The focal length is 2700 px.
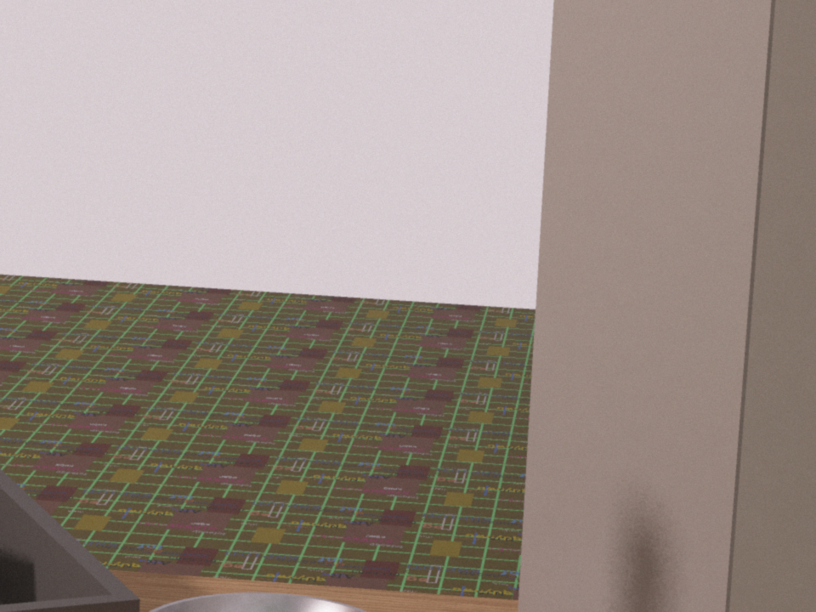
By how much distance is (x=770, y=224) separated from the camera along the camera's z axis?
4.073ft

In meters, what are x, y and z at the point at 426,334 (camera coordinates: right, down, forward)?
(0.038, 0.060, 5.662)

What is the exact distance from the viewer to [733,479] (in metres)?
1.28

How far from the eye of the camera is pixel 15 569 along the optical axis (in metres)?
1.64

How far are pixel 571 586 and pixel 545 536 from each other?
39 mm

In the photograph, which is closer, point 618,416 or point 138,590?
point 618,416

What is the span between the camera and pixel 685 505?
1.33m

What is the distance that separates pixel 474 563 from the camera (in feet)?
13.50

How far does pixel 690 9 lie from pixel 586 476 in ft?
0.87

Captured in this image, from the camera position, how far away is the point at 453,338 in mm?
5635

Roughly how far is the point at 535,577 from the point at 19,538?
0.34 m

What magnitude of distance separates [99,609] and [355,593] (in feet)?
1.01

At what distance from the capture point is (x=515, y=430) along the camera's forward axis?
4.92 m

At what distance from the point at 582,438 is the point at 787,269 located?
22.1 cm

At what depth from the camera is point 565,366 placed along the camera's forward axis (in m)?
1.44

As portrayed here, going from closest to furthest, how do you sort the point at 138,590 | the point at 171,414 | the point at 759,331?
the point at 759,331, the point at 138,590, the point at 171,414

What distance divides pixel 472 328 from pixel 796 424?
4.49 metres

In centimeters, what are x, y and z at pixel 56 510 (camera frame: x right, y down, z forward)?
(-55.9, 32.5, 428.6)

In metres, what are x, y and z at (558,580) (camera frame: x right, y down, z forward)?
(0.082, 0.149, 1.460)

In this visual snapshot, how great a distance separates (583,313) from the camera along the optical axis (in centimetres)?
142.1

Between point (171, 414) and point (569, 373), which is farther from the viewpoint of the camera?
point (171, 414)

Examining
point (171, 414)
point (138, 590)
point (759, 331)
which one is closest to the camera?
point (759, 331)
